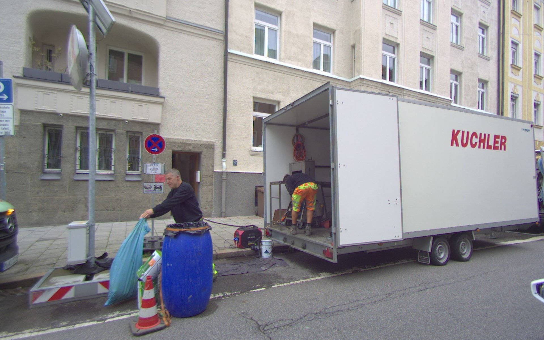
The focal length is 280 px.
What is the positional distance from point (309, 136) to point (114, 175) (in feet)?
19.9

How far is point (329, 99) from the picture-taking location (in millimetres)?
4135

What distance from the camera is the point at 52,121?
7.85 metres

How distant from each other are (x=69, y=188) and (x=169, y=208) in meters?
5.81

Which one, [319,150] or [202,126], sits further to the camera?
[202,126]

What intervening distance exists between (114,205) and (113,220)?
1.39 feet

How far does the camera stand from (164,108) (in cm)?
933

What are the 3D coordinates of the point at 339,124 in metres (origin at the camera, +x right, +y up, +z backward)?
(0.97, 0.67, -4.10)

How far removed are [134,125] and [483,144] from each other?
9.28 m

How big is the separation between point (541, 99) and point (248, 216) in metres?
26.8

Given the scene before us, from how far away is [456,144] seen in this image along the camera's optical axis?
5.48m

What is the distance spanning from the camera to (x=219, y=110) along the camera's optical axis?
10174mm

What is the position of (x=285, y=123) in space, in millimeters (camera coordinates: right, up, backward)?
(280, 1110, -6621)

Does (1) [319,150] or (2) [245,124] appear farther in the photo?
(2) [245,124]

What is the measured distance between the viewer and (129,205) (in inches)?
344

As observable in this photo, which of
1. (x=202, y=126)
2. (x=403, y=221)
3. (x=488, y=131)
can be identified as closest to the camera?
(x=403, y=221)

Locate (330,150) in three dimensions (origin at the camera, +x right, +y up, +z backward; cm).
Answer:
(83, 31, -410)

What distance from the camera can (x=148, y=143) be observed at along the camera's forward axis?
5.70m

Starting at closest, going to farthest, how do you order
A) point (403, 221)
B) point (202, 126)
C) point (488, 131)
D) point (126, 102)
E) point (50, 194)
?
point (403, 221) < point (488, 131) < point (50, 194) < point (126, 102) < point (202, 126)

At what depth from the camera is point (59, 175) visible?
7890 mm

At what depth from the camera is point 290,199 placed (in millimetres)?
4932

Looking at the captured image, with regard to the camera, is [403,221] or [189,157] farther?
[189,157]

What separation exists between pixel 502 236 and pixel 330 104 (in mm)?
7471
